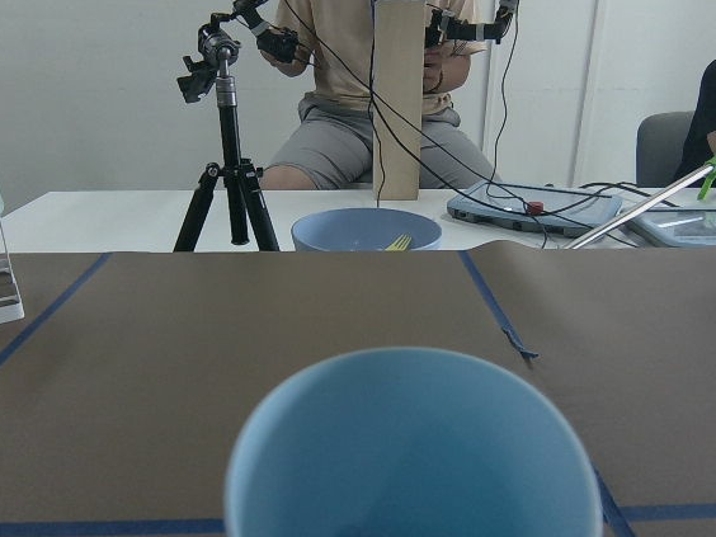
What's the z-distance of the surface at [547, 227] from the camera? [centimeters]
Approximately 103.2 cm.
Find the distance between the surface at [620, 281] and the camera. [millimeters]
Approximately 595 mm.
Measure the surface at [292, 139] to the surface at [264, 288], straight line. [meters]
Approximately 0.996 m.
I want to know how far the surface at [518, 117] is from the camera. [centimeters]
Approximately 252.7 cm.
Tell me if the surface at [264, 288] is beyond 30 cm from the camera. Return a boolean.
True
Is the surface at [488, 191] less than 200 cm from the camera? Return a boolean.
True
